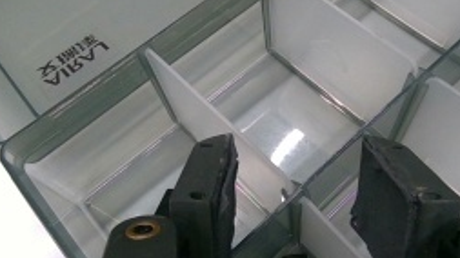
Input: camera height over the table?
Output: 13.0 cm
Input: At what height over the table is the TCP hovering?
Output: 2.8 cm
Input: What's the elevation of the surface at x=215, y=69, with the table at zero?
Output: 0.0 cm
